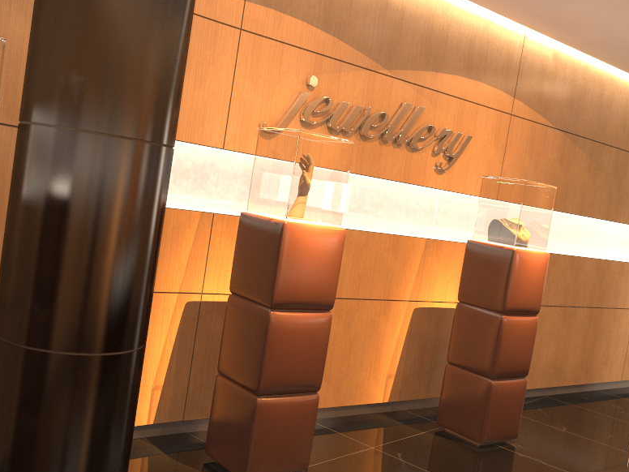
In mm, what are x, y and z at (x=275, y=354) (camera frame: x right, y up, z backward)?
(-211, -648, -3950)

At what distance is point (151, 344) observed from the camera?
4373 millimetres

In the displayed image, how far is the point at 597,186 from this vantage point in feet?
23.7

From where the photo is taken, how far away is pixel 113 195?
8.95 ft

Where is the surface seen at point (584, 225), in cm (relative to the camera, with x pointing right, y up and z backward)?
(270, 10, -716)

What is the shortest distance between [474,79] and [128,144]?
12.5 ft

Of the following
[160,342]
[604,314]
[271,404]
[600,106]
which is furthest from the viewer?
[604,314]

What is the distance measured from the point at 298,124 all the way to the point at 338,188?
0.89 metres

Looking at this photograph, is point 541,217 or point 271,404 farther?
point 541,217

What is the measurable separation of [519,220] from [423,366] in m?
1.53

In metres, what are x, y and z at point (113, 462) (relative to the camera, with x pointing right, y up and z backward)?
(-0.81, -0.92, -2.92)

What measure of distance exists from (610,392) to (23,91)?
7.09m

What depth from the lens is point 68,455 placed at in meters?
2.77

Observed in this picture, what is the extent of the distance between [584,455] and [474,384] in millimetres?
1069

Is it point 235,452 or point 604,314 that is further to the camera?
point 604,314

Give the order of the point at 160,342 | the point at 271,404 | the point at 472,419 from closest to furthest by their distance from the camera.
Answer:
the point at 271,404 < the point at 160,342 < the point at 472,419

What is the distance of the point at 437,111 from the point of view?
5625mm

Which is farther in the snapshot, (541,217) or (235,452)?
(541,217)

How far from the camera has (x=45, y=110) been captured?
8.81 feet

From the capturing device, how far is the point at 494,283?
208 inches

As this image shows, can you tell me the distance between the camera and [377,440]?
16.8 feet

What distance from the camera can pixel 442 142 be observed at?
223 inches

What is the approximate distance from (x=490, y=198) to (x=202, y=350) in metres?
2.43
